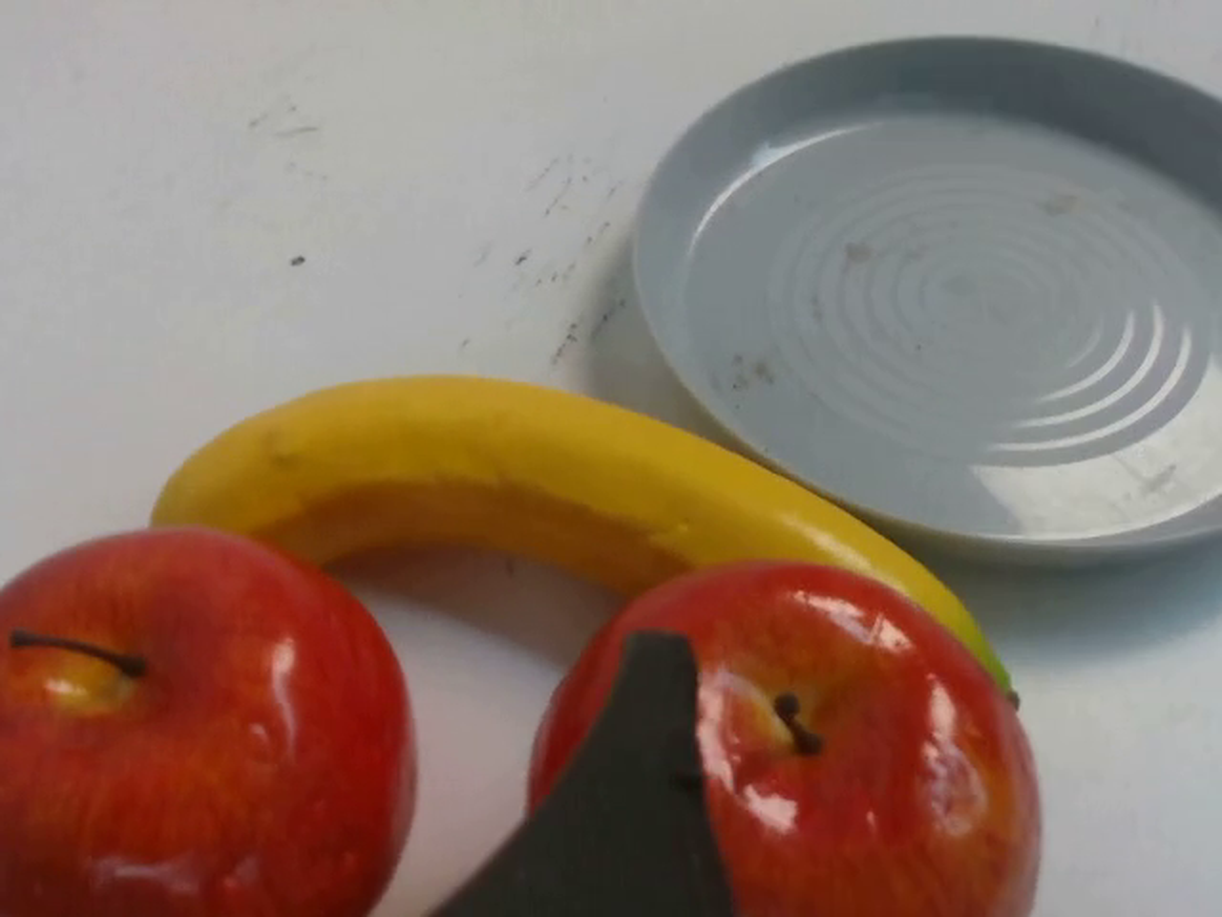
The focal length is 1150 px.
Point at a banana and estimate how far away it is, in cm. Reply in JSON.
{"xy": [575, 482], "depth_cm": 23.7}
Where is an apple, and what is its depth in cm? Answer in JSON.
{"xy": [210, 740], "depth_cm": 16.6}
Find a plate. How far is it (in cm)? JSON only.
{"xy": [927, 258], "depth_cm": 30.4}
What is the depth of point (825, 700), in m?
0.167
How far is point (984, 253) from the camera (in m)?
0.304
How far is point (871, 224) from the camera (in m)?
0.312
